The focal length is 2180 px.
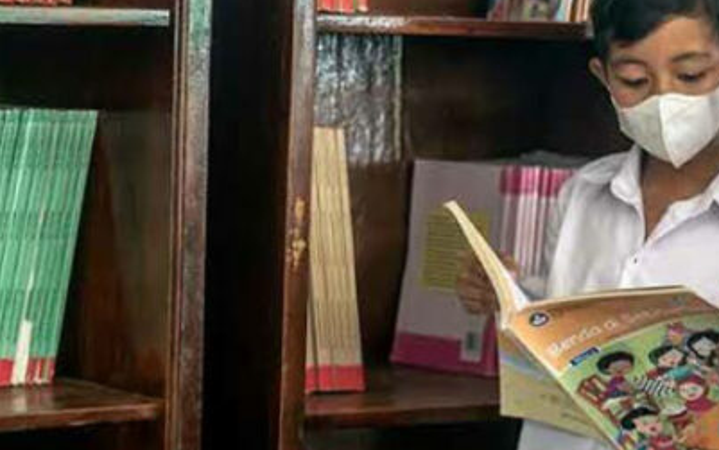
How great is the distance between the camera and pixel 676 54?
2269 mm

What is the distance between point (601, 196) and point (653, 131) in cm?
14

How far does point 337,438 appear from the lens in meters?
2.84

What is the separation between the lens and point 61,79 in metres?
2.51

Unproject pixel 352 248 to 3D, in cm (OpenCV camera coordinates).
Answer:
(-1, 3, 264)

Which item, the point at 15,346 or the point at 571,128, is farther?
the point at 571,128

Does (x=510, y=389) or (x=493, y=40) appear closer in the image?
(x=510, y=389)

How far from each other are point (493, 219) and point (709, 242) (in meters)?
0.44

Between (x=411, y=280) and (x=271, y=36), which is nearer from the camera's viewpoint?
(x=271, y=36)

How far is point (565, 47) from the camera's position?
2840mm

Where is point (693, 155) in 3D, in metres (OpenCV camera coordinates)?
(0.35, -0.07, 2.30)

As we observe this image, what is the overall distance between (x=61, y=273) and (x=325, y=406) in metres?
0.33

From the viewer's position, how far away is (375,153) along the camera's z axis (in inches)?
112

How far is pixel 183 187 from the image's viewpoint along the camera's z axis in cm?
229

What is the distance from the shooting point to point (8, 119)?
7.70 ft

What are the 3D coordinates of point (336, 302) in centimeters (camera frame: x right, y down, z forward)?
(-3, 9, 257)

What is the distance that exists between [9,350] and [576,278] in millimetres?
620

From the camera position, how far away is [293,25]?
2.33 m

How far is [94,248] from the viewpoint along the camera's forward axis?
95.9 inches

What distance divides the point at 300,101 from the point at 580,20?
1.44ft

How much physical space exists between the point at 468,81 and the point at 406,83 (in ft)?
0.31
